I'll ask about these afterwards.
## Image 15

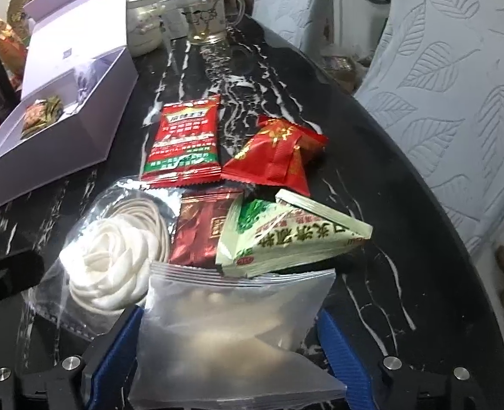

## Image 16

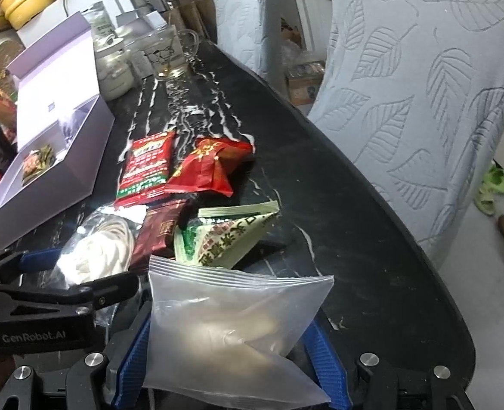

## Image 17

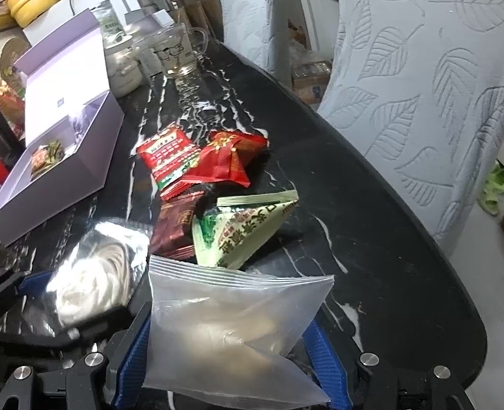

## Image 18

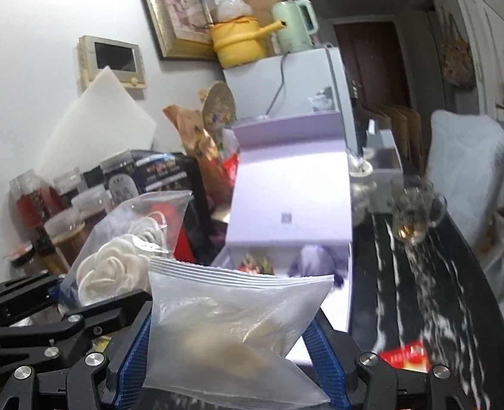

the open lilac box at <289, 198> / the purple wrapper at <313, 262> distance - 13.4 cm.
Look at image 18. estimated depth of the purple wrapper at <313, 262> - 37.3 cm.
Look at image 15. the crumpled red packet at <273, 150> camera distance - 15.6 cm.
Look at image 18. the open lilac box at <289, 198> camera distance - 46.7 cm.
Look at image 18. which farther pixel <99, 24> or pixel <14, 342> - Pixel <99, 24>.
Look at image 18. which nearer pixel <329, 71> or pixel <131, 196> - Pixel <131, 196>.
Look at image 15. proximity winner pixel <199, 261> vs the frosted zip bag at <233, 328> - The frosted zip bag at <233, 328>.
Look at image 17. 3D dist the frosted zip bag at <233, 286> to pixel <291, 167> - 14.1 cm.
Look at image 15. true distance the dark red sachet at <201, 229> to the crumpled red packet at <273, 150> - 6.3 cm.
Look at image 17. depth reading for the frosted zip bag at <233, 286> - 9.9 cm.
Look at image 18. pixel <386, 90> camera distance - 321.3 cm.
